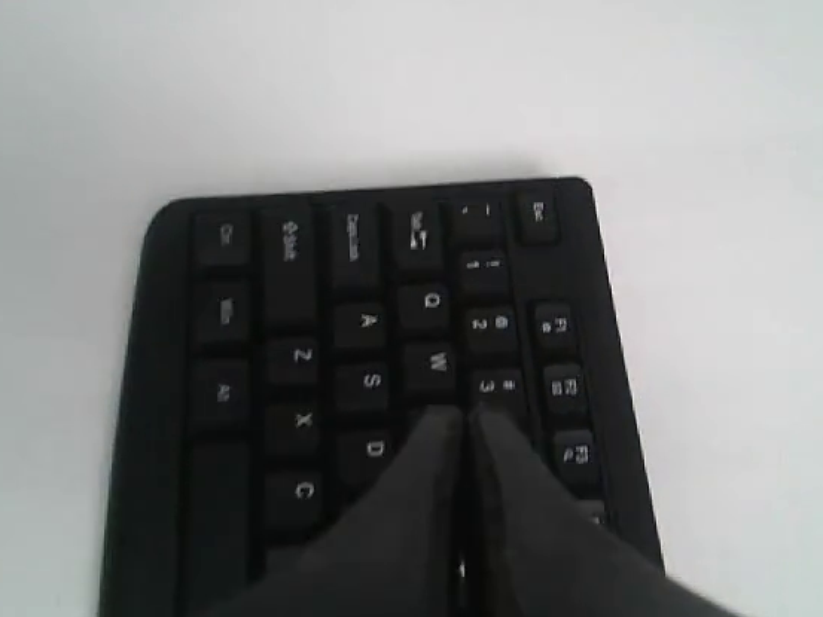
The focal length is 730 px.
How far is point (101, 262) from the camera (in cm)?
23.3
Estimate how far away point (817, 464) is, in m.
0.227
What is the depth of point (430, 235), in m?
0.222
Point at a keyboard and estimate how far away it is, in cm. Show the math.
Pixel: (301, 321)
Edges: (114, 445), (620, 349)
Size in the image = sqrt((620 - 114)^2 + (445 - 349)^2) = 515 px
Actual size: about 14.4 cm
Distance = focal length * actual size / size in the image = 730 * 14.4 / 515 = 20.4 cm
